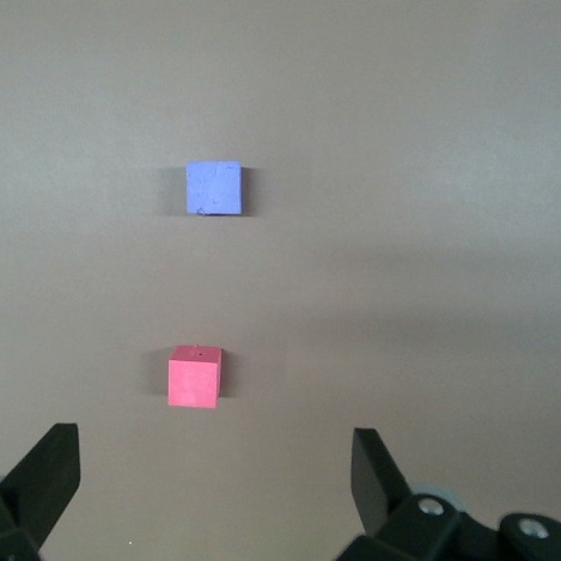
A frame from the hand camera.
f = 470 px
### Could you tell me the width of the pinkish-red cube at column 195, row 377? [cm] Answer in JSON.
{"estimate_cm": 6.5}

### Between the pinkish-red cube at column 195, row 377 and the purple cube at column 217, row 187, what's the distance? [cm] Answer in JSON.
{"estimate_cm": 23.0}

